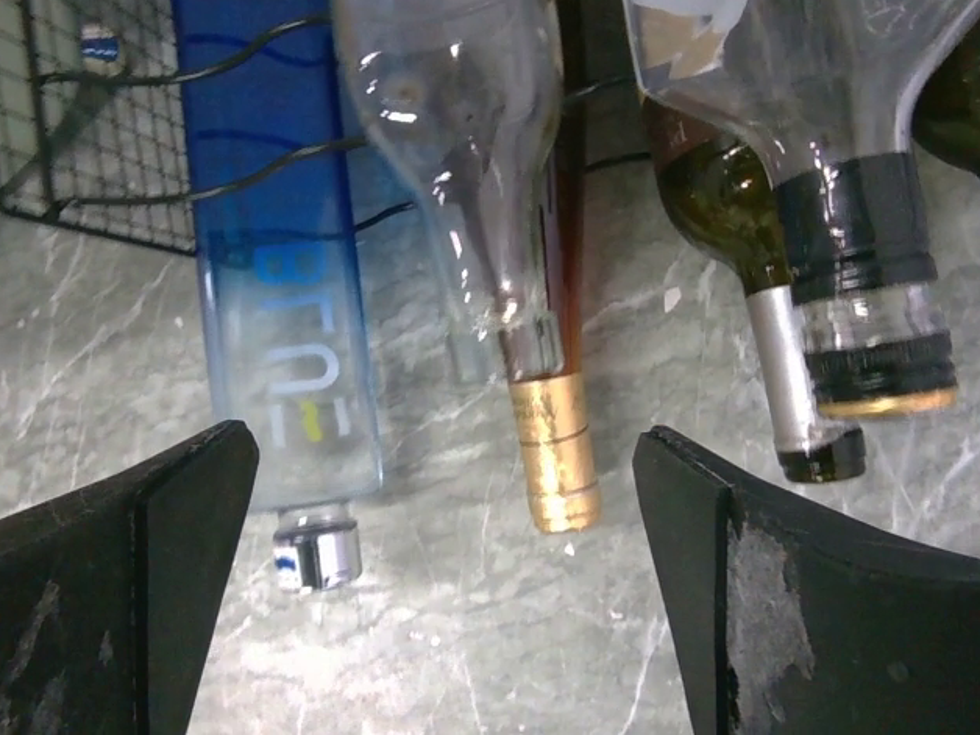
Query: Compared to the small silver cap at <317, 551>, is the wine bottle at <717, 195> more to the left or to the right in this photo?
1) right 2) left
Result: 1
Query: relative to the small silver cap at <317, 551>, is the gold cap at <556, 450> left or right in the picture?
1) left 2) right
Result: 2
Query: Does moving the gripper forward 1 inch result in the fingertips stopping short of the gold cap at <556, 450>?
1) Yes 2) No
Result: 1
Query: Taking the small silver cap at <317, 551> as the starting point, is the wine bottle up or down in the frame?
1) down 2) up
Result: 2
